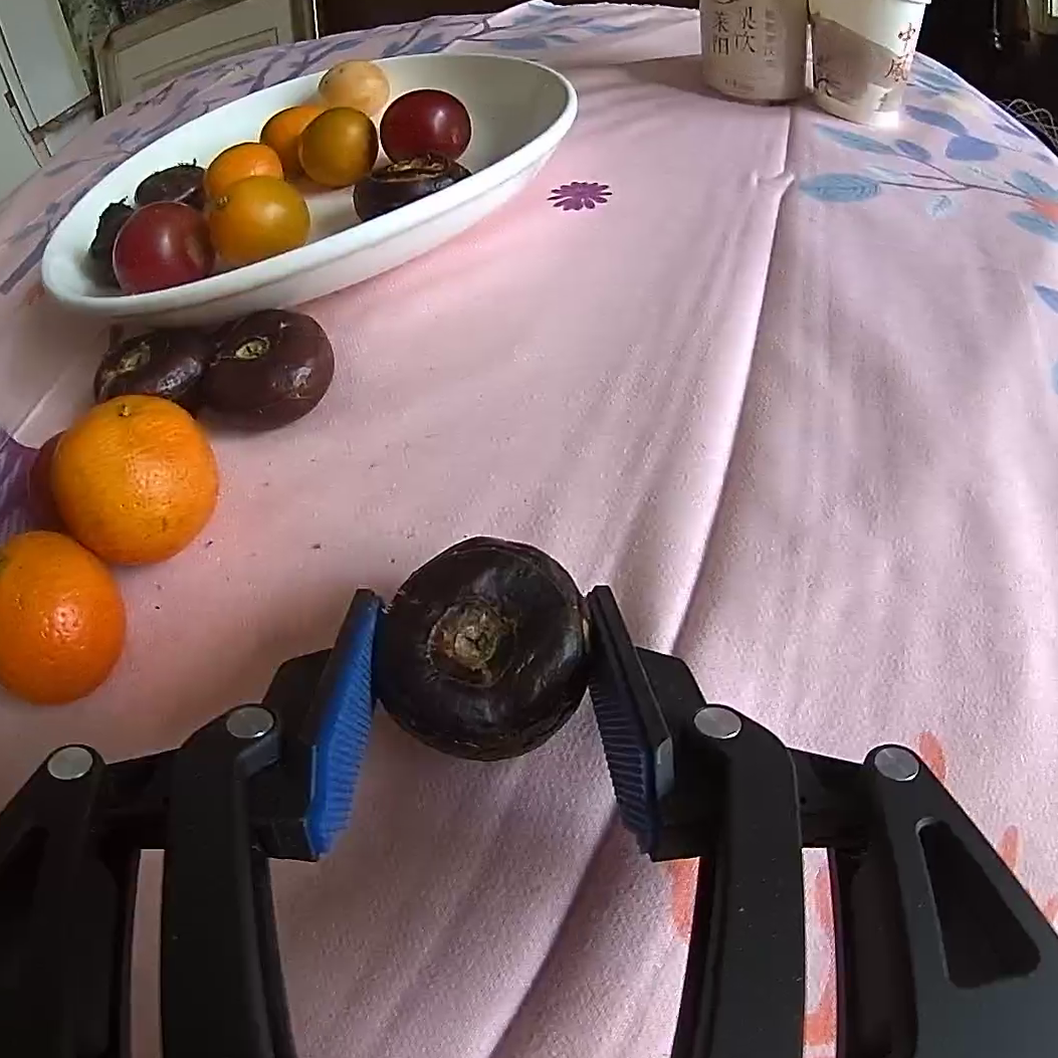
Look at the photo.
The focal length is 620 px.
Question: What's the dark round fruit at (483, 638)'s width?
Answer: 3.8 cm.

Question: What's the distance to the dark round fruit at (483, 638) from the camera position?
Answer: 10.3 cm.

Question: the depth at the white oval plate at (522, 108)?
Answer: 26.6 cm.

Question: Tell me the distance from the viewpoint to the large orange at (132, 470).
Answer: 13.1 cm.

